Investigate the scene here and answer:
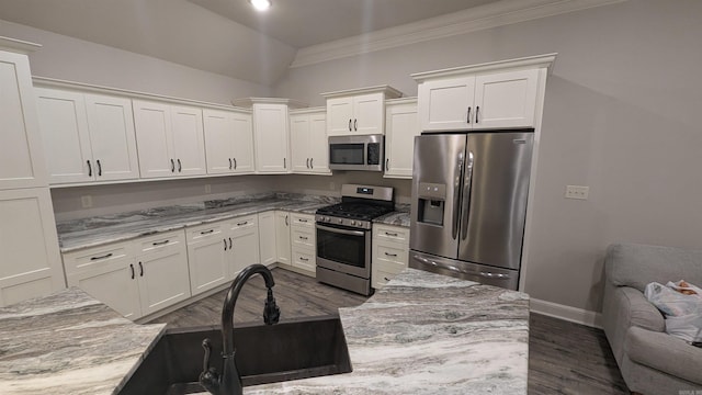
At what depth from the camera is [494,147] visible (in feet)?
7.54

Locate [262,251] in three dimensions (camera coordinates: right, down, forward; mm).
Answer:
(-1179, 725, 3795)

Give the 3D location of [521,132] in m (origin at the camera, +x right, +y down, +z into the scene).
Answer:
(1.36, -0.52, 2.26)

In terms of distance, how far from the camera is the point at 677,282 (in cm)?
213

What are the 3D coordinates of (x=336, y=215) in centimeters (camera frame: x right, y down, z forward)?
(-18, 21, 336)

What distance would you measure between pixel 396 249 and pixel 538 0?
272 centimetres

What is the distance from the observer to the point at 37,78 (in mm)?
2182

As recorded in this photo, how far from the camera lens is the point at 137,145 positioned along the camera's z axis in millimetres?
2844

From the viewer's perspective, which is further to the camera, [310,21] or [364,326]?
[310,21]

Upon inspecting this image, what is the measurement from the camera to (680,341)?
1701 millimetres

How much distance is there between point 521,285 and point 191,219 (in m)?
3.31

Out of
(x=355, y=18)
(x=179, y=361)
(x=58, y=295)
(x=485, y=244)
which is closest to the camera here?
(x=179, y=361)

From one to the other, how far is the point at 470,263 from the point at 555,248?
1.05m

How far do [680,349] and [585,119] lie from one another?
1.86 metres

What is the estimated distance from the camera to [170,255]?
9.39 ft

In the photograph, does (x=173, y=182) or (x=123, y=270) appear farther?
(x=173, y=182)

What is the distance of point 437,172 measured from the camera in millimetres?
2562

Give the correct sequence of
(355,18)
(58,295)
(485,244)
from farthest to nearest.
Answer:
1. (355,18)
2. (485,244)
3. (58,295)

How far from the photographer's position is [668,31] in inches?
89.2

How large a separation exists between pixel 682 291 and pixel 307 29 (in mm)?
4161

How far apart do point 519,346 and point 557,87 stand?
104 inches

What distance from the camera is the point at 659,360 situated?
66.3 inches

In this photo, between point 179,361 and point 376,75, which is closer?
point 179,361
